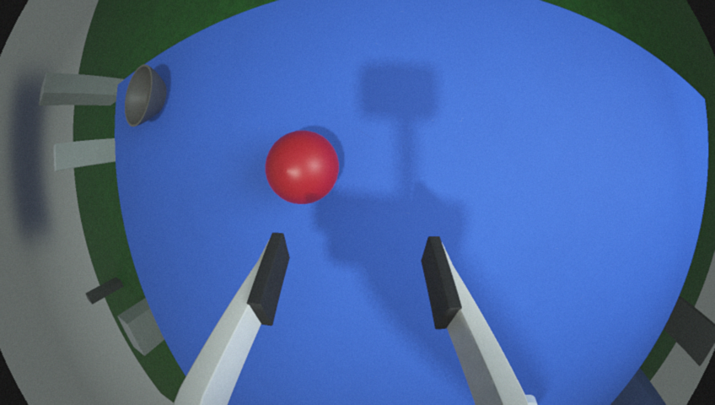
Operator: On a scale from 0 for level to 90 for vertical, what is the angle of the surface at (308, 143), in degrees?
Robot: 50°
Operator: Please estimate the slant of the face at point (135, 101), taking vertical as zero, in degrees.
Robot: 25°
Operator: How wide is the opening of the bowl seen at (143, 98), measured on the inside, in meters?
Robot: 0.077 m
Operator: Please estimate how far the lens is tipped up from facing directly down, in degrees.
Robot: 16°
